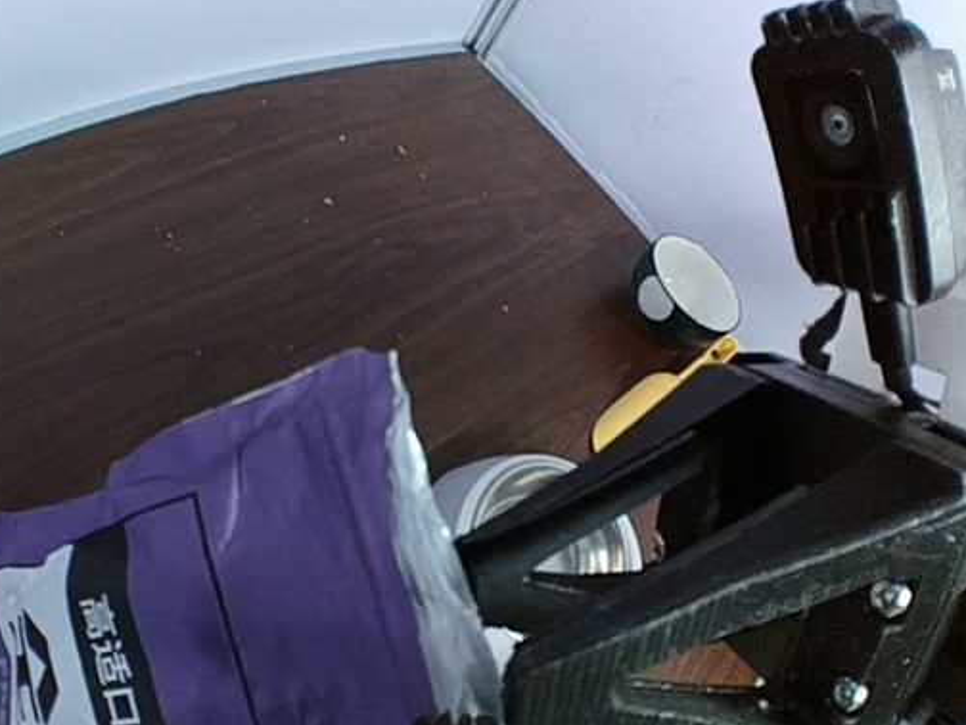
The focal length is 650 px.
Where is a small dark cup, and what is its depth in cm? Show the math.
Pixel: (685, 296)
Endpoints: (643, 255), (722, 334)
Size in the image = √((722 − 643)² + (334 − 255)²) = 112 px
True size ≈ 10.2 cm
Depth = focal length × true size / size in the image = 650 × 10.2 / 112 = 59.2 cm
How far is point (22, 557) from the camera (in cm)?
13.8
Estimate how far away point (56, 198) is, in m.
0.402
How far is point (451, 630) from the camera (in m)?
0.096
